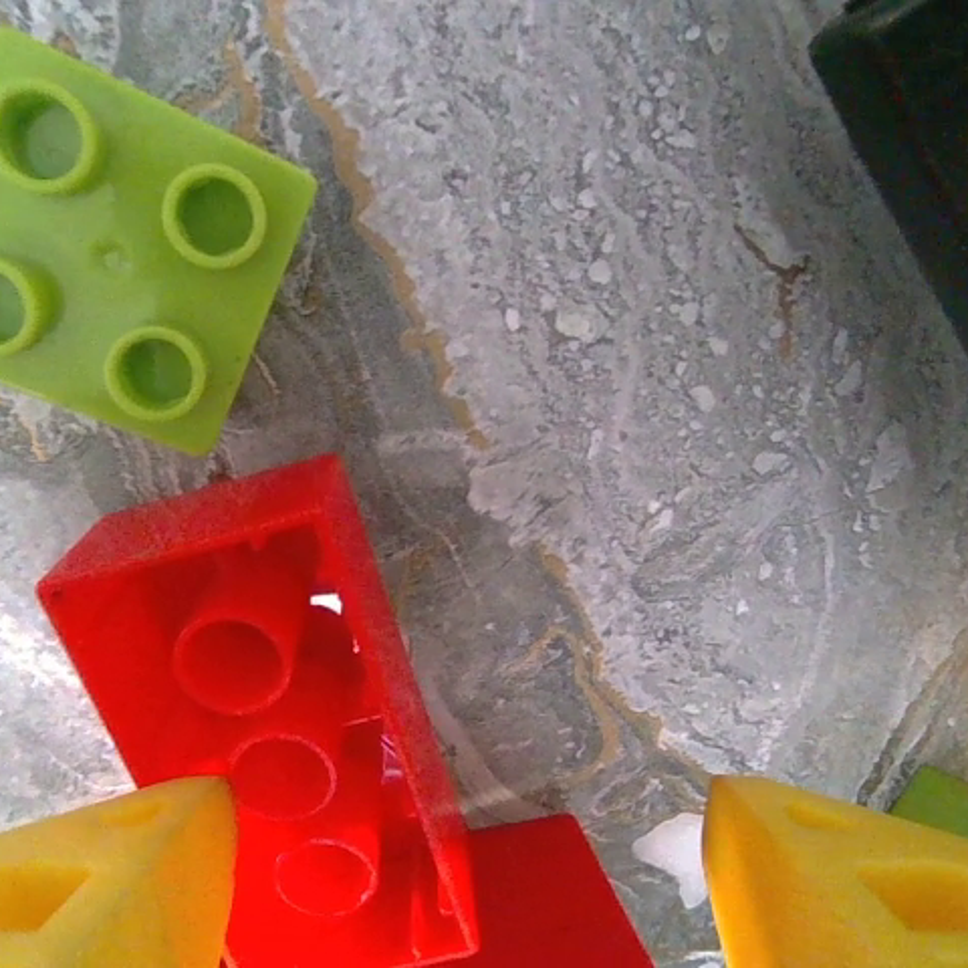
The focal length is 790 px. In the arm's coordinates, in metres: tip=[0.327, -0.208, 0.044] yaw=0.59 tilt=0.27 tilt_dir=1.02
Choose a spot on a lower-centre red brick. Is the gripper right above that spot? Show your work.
Lower-centre red brick: at (261, 706)
Spot straight below the gripper: (429, 748)
Gap right in the image ≈ -0.020 m
Gap up in the image ≈ 0.013 m
Image right, in the arm's axes = (cos(yaw), sin(yaw)) = (cos(0.59), sin(0.59)) = (0.831, 0.556)
Image up, in the arm's axes = (-sin(yaw), cos(yaw)) = (-0.556, 0.831)
Move = gap right * image right + gap up * image up = -0.020 * (0.831, 0.556) + 0.013 * (-0.556, 0.831) = (-0.024, 0.000) m
Target = tip + move = (0.327, -0.208) + (-0.024, 0.000) = (0.303, -0.208) m
Length of the move = sqrt((-0.024)^2 + 0.000^2) = 0.024 m
Lined up (within 0.02 m)? 0.024 >= 0.02, so no
